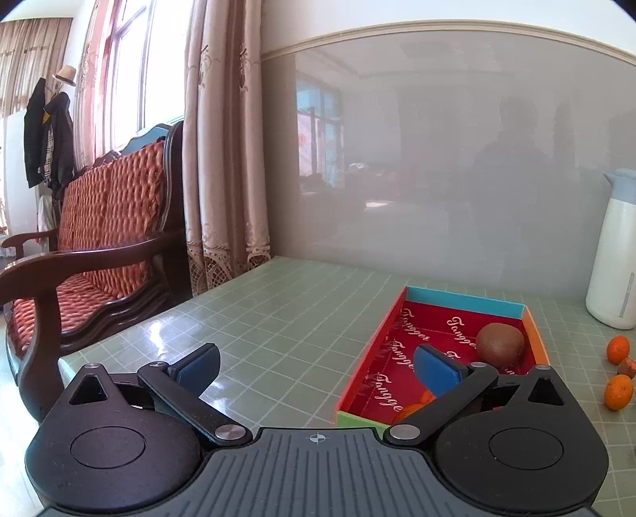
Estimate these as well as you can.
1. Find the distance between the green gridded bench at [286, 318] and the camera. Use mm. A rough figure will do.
412 mm
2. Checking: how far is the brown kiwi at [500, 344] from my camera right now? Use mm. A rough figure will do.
267 mm
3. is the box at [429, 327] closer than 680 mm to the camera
yes
